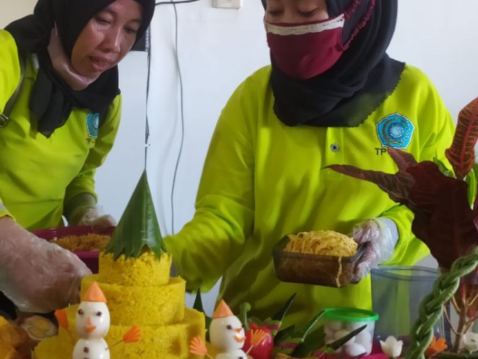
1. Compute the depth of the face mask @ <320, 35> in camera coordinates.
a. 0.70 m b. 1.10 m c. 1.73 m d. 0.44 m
c
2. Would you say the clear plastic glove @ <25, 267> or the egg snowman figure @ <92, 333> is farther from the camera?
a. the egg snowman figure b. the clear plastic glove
b
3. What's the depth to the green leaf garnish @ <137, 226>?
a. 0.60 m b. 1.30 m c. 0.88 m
b
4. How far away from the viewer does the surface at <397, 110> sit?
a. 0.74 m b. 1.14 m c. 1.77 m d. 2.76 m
c
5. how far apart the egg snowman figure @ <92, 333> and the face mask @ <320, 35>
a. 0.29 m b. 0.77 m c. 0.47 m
b
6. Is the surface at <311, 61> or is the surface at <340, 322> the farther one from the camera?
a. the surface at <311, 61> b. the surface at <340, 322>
a
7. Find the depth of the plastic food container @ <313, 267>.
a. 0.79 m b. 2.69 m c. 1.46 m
c
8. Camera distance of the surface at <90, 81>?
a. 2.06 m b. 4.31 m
a
